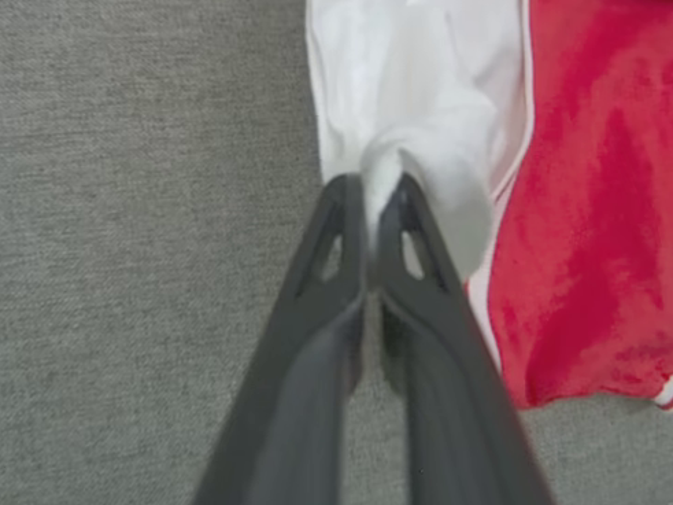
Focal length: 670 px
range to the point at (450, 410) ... 7.0 cm
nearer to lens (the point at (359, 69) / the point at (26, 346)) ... the point at (359, 69)
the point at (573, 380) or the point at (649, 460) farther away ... the point at (649, 460)
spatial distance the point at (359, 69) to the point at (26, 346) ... 10.2 cm
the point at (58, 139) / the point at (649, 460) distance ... 19.4 cm
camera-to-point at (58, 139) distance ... 16.3 cm
